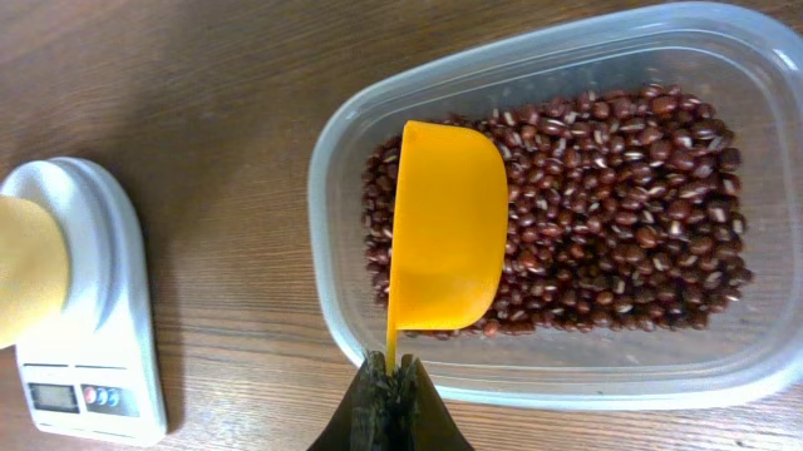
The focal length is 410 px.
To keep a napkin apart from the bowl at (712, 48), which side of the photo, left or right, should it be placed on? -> Left
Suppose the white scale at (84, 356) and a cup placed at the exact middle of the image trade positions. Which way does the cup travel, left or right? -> Left
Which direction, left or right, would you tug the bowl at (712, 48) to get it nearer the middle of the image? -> Left
